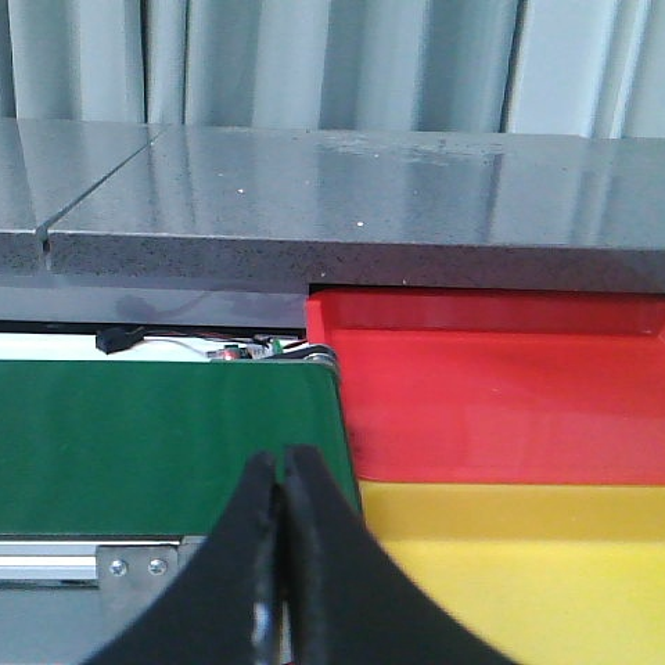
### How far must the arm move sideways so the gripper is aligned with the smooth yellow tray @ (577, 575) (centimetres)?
15.0 right

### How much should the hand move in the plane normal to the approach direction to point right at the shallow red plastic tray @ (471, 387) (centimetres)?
14.4 right, 16.3 down

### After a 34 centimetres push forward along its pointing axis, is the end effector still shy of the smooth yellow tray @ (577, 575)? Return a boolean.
false

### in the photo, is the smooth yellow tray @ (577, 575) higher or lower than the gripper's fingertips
lower

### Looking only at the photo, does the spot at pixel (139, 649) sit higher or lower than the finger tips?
lower

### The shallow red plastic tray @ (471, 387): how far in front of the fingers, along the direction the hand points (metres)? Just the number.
0.373

